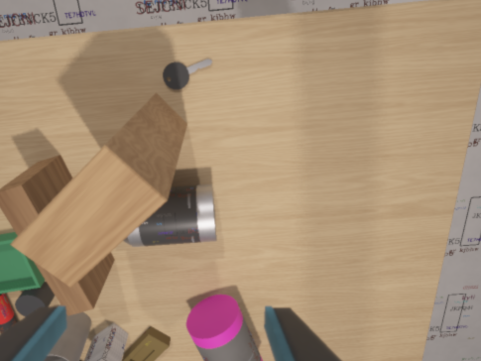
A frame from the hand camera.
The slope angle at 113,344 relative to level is 90°.
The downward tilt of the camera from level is 67°.
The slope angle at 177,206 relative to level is 44°.
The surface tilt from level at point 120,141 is 90°.
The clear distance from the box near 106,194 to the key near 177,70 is 0.012 m.
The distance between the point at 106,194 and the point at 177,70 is 0.177 m.
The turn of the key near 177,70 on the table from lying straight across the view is 37°.
